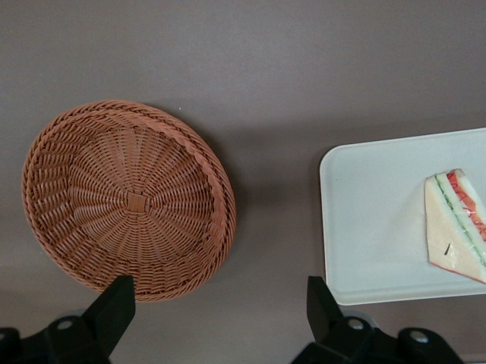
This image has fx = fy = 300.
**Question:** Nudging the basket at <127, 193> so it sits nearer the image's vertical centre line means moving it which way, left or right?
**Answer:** right

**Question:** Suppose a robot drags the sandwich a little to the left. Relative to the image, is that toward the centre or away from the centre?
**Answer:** toward the centre

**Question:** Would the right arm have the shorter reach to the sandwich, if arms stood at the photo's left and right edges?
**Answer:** yes

